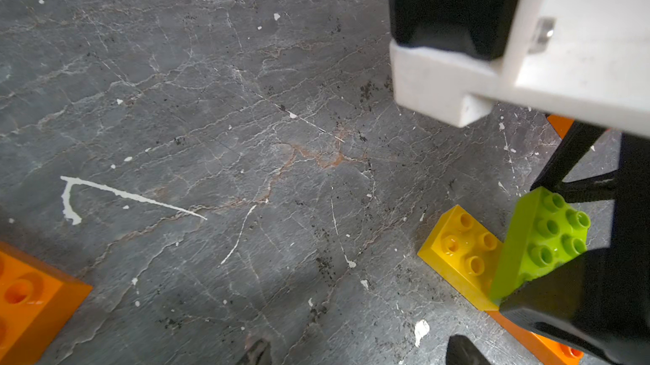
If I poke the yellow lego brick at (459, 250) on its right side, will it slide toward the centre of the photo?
yes
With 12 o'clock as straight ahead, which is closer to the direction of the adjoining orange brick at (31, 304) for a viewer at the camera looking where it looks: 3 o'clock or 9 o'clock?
9 o'clock
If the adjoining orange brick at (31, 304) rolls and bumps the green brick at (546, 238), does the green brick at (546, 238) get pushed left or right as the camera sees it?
right
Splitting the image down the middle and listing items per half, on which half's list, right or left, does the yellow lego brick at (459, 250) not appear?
left
